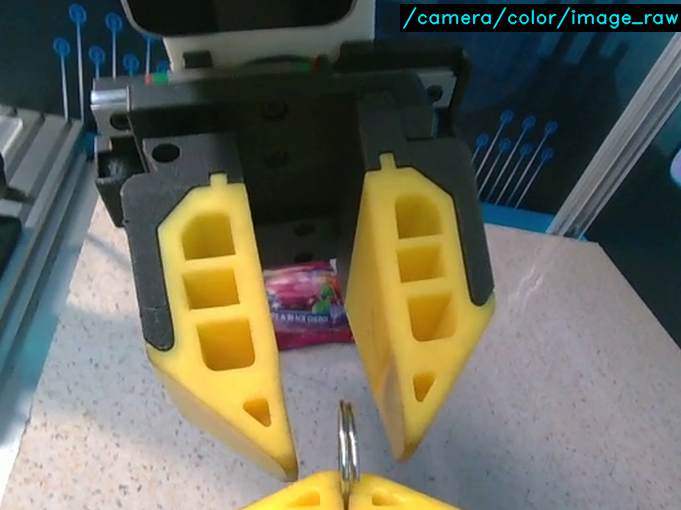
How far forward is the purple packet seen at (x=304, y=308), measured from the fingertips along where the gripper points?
13.7 inches
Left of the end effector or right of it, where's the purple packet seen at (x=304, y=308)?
left
